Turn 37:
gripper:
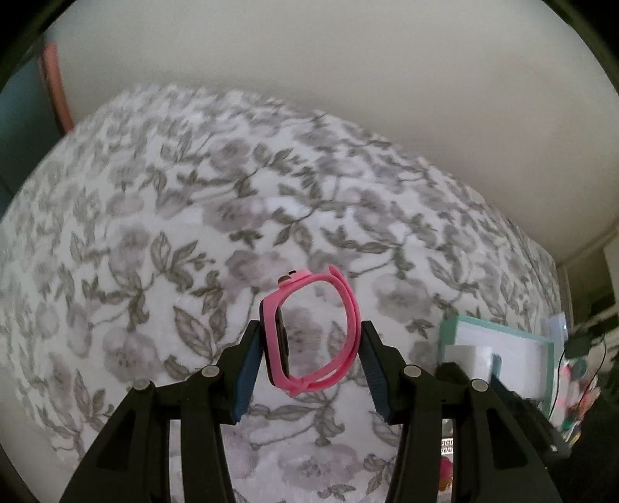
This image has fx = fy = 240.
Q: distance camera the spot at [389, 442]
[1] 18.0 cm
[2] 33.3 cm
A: [1] 18.0 cm
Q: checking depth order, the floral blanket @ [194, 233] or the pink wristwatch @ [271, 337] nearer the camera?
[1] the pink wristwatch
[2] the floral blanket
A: [1] the pink wristwatch
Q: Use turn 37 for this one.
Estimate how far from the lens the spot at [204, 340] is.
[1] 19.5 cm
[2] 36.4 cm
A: [1] 19.5 cm
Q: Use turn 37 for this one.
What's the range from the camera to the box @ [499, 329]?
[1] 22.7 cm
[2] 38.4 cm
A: [1] 22.7 cm
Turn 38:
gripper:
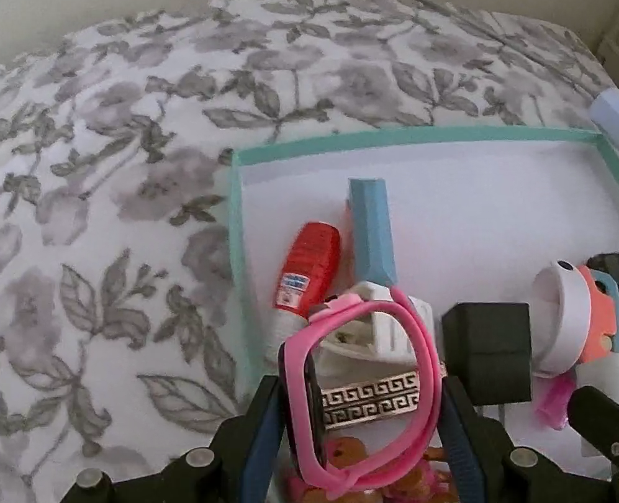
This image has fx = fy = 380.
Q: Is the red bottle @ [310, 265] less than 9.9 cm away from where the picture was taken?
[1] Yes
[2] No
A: [2] No
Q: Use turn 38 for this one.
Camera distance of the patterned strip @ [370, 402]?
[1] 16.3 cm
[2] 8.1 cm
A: [1] 16.3 cm
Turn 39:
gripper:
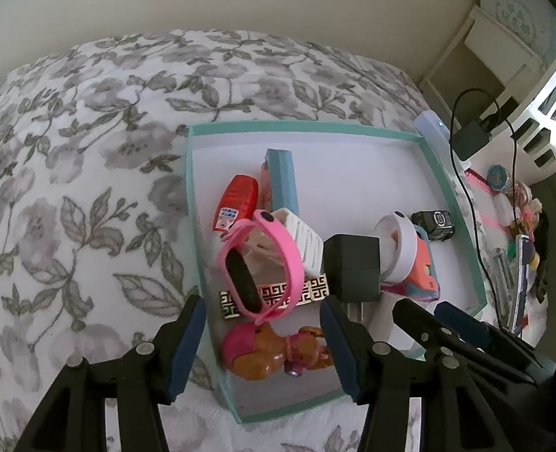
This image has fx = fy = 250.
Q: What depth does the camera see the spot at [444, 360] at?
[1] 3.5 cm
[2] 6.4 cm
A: [2] 6.4 cm
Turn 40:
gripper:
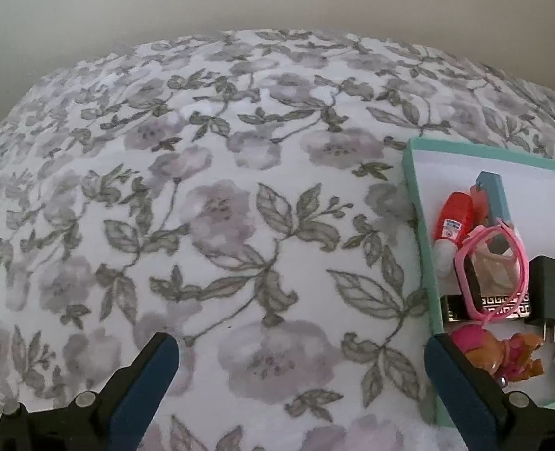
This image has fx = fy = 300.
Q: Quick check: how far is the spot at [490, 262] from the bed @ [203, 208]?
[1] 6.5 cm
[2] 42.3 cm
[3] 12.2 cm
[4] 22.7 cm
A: [4] 22.7 cm
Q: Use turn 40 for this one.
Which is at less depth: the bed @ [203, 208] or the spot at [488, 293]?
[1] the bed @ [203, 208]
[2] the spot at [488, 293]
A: [2] the spot at [488, 293]
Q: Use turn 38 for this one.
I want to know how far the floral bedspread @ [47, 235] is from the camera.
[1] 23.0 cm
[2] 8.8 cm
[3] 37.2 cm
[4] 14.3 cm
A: [1] 23.0 cm
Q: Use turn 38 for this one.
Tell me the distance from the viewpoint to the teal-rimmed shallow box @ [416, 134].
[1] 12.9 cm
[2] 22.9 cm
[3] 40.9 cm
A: [2] 22.9 cm
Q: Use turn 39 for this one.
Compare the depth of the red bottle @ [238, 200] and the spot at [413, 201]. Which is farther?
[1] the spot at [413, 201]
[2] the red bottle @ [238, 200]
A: [1] the spot at [413, 201]
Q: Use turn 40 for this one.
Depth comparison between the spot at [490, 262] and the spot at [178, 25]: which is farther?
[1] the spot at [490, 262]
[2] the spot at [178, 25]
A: [2] the spot at [178, 25]
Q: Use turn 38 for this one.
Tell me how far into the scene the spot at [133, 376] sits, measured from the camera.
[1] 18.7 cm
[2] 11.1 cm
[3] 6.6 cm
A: [1] 18.7 cm
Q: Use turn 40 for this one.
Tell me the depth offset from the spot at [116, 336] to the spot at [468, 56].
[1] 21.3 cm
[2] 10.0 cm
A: [1] 21.3 cm
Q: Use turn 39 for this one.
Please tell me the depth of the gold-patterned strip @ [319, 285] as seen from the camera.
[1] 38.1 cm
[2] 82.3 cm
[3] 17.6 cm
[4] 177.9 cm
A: [3] 17.6 cm
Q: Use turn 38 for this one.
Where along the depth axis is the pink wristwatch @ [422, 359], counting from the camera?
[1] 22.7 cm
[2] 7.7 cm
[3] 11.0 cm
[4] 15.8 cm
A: [3] 11.0 cm
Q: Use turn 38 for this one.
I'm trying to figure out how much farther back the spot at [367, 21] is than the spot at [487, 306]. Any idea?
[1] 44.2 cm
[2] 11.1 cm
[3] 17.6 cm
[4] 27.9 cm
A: [3] 17.6 cm
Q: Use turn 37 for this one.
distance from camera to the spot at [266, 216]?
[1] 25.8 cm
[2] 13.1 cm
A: [1] 25.8 cm
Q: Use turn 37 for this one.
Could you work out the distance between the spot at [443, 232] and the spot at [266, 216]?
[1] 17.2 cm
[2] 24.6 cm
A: [2] 24.6 cm
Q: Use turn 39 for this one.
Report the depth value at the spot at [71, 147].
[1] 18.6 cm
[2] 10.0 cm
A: [1] 18.6 cm
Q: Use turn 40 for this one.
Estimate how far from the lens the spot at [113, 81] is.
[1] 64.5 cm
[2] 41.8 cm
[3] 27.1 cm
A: [2] 41.8 cm
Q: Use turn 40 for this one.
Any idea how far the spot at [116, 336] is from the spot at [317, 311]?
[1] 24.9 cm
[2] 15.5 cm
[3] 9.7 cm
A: [2] 15.5 cm
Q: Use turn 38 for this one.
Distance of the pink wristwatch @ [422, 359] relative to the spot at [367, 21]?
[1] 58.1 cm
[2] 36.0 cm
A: [2] 36.0 cm
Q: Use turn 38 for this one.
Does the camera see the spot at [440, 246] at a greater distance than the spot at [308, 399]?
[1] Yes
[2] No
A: [1] Yes
